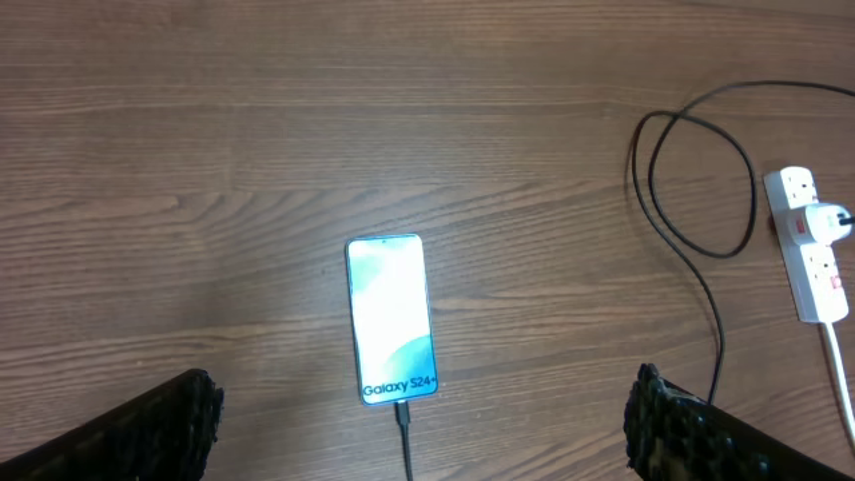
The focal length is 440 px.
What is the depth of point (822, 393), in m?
0.56
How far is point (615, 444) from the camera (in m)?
0.47
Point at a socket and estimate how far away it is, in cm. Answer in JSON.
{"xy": [791, 187], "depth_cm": 57.1}
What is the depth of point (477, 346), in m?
0.45
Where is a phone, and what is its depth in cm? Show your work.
Location: (390, 305)
Opposite edges: (382, 237), (400, 400)
Apparent size = √((400 − 382)² + (400 − 237)²) = 164 px
Physical size ≈ 15.8 cm
Depth = focal length × physical size ÷ apparent size = 440 × 15.8 ÷ 164 = 42.4 cm
